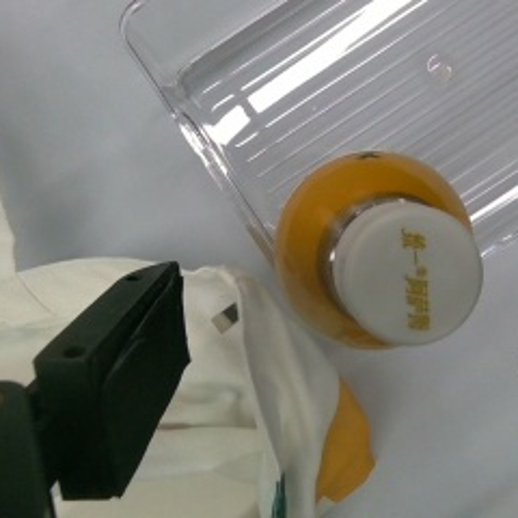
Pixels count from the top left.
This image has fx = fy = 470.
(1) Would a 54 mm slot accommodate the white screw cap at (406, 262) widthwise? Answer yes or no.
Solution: yes
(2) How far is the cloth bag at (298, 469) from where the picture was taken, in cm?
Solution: 19.0 cm
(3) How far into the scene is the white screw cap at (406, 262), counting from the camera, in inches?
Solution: 3.8 in
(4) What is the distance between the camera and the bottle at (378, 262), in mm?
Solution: 96 mm
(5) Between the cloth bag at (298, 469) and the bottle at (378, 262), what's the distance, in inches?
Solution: 5.1 in
